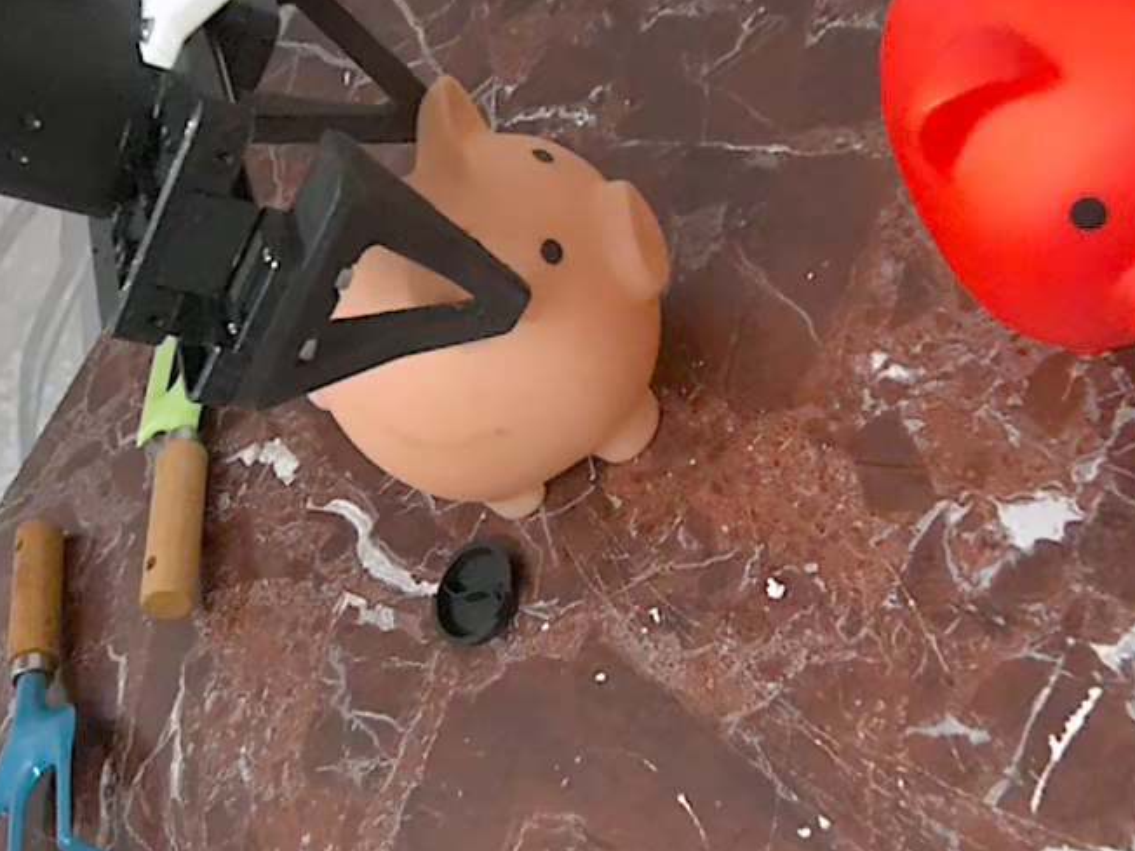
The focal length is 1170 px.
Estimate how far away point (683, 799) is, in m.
0.340
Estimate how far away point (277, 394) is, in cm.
28.8
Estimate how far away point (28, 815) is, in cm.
51.2
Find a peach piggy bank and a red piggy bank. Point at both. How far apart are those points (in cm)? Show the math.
Peach piggy bank: pixel (490, 416), depth ~ 35.1 cm
Red piggy bank: pixel (1116, 46), depth ~ 24.1 cm
Difference in the image plane ~ 15.9 cm
Depth difference = 35.1 - 24.1 = 11.0 cm
Straight-line distance = sqrt(difference in the image plane**2 + depth difference**2) = sqrt(15.9**2 + 11.0**2) = 19.3 cm
